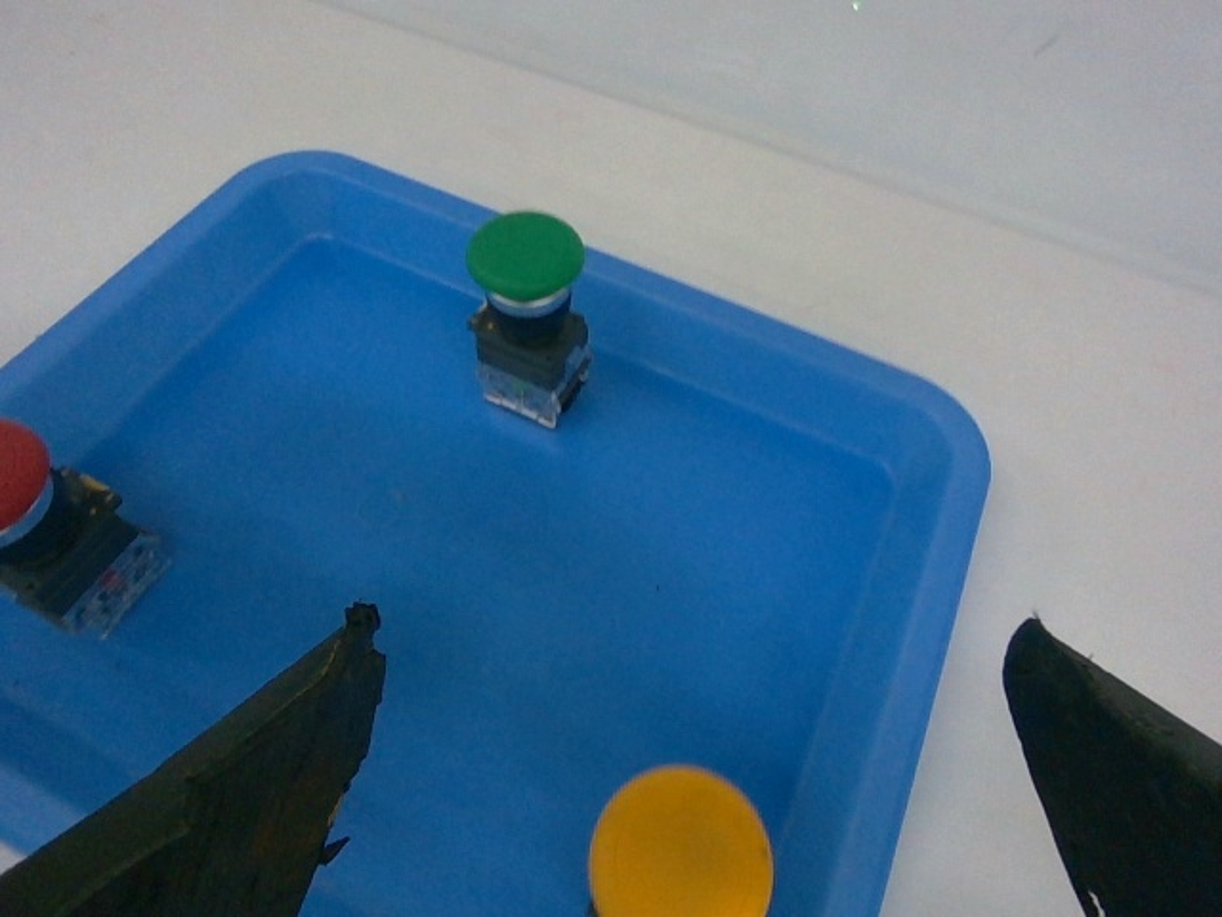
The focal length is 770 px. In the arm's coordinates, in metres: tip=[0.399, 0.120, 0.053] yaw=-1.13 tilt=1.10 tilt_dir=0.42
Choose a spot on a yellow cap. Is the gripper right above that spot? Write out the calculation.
Yellow cap: at (682, 849)
Going straight down, the gripper lands at: (650, 779)
Offset right in the image ~ 0.006 m
Offset up in the image ~ -0.013 m
Image right, in the arm's axes = (cos(yaw), sin(yaw)) = (cos(-1.13), sin(-1.13)) = (0.427, -0.904)
Image up, in the arm's axes = (-sin(yaw), cos(yaw)) = (0.904, 0.427)
Move = offset right * image right + offset up * image up = 0.006 * (0.427, -0.904) + (-0.013) * (0.904, 0.427) = (-0.009, -0.011) m
Target = tip + move = (0.399, 0.120) + (-0.009, -0.011) = (0.390, 0.109) m
Length of the move = sqrt((-0.009)**2 + (-0.011)**2) = 0.014 m
Lined up (within 0.02 m)? 0.014 < 0.02, so yes
